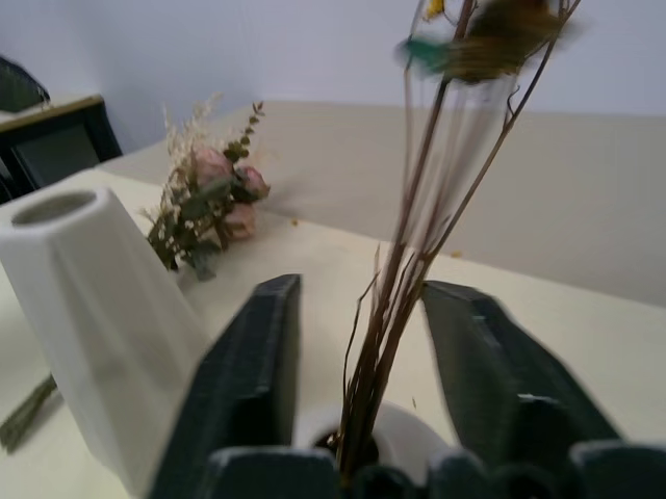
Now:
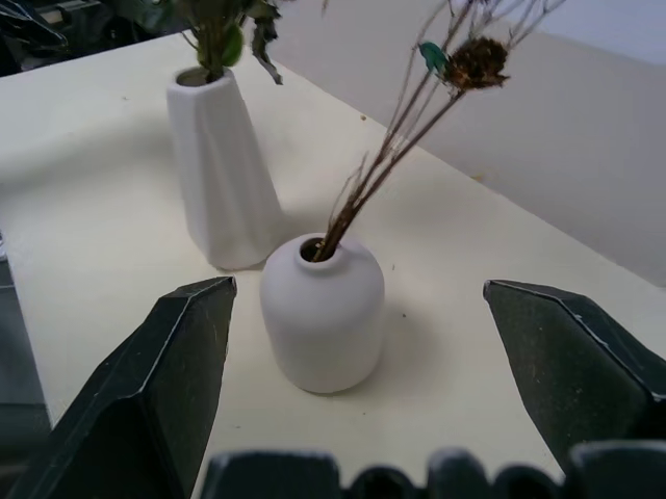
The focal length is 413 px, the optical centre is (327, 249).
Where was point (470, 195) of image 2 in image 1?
[460, 280]
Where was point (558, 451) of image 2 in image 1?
on the gripper
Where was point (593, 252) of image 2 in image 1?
[626, 306]
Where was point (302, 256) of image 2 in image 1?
hidden
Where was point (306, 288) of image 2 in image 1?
out of view
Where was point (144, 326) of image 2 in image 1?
on the gripper
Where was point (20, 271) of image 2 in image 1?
out of view
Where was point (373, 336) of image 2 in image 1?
out of view
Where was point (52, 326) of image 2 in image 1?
out of view
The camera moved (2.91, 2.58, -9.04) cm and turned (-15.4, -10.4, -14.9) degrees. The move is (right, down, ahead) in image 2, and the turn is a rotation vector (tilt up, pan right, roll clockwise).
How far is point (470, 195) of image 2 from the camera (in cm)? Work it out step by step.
Same point in image 1: (460, 280)
Lens distortion: small
Without the rotation = (460, 280) rotated by (15.4, 10.4, 14.9) degrees = (550, 214)
Shift in x = 550 - 470 = 80 px
Pixels from centre = 550 - 327 = 223 px
Depth = (focal length * move right - pixels from centre * move ahead) / shift = (413 * 2.91 - 223 * (-9.04)) / 80 = (1201.83 - (-2015.92)) / 80 = 3217.75 / 80 = 40.2 cm
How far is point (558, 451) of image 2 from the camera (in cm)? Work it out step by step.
Same point in image 1: it moves with the camera, so can't triangulate
Depth by eye ≈ 7.6 cm
